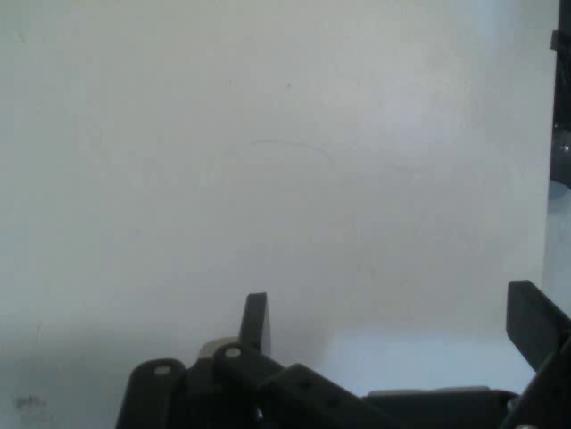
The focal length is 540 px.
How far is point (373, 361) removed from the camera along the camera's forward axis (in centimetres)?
32.3

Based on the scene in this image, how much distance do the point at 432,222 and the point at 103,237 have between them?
7.53 inches

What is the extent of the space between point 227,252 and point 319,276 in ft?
0.183

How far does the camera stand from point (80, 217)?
0.988ft

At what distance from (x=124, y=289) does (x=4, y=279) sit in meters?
0.064

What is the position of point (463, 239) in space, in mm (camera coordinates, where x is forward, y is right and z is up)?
(328, 107, -16)

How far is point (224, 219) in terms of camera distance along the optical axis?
1.017ft

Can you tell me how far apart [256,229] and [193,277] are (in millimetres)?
46

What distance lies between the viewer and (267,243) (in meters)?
0.313

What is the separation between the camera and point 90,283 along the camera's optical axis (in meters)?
0.303

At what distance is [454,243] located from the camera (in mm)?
327

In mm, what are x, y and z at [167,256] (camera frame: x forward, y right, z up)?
(307, -68, -24)

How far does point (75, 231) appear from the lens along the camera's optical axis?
11.86 inches

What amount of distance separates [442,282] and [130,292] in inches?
7.20

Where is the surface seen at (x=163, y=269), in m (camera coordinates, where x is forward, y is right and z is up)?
(0.307, -0.070, -0.032)

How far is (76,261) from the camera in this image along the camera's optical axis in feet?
0.991

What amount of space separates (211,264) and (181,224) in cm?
2.8

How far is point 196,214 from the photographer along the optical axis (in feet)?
1.011
